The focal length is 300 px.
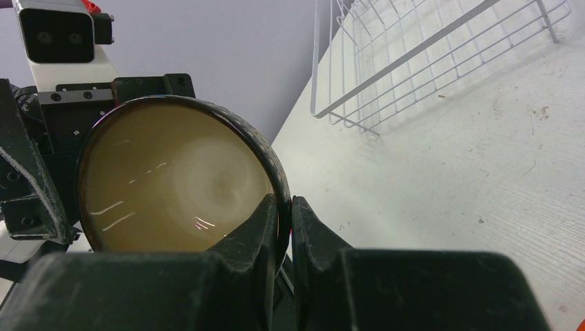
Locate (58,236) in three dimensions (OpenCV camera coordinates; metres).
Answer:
(-0.125, 0.039, 0.160)

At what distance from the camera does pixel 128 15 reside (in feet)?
1.966

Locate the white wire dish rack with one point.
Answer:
[428, 55]

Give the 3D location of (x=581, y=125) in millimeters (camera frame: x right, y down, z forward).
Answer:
(270, -36, 275)

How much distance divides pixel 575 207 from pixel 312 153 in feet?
1.350

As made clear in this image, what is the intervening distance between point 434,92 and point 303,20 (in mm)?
443

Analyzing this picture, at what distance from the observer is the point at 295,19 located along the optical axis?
0.733m

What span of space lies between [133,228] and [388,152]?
1.222 ft

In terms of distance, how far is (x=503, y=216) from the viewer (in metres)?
0.295

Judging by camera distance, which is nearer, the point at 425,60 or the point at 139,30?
the point at 425,60

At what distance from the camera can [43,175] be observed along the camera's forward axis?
168 millimetres

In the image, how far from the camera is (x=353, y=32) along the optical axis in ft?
2.183

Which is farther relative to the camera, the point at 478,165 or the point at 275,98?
the point at 275,98

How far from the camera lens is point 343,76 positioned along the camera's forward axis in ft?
2.070

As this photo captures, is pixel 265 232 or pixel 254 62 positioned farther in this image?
pixel 254 62

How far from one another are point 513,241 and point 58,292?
1.144ft

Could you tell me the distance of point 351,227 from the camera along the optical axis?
0.450 meters

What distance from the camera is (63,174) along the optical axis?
20.9 centimetres
